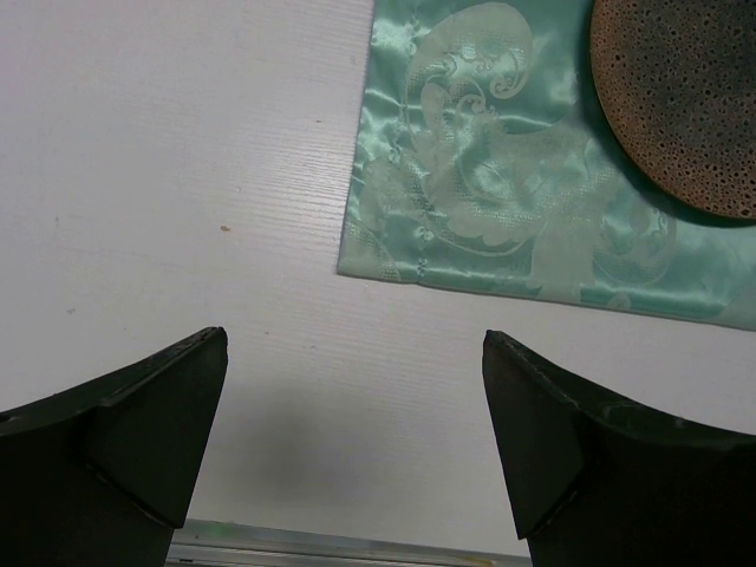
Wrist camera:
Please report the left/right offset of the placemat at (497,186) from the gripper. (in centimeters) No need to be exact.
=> 10cm to the right.
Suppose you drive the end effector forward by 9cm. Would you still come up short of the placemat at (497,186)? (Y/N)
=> Y.
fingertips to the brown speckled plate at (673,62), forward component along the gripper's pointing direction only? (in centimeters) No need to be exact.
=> ~27cm.
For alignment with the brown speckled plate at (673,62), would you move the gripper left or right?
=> Right.
